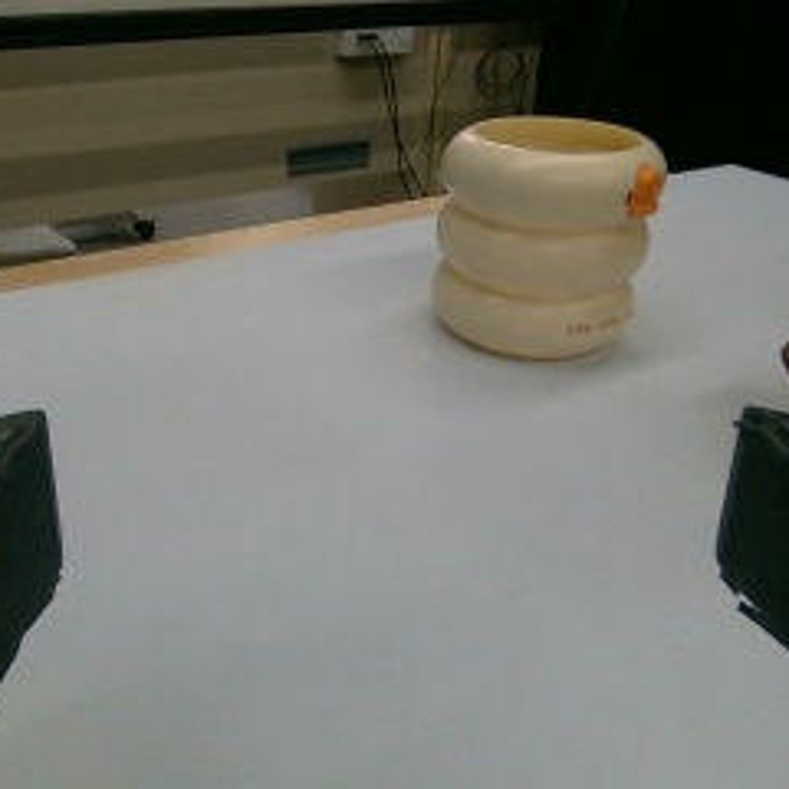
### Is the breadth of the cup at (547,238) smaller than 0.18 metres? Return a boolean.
True

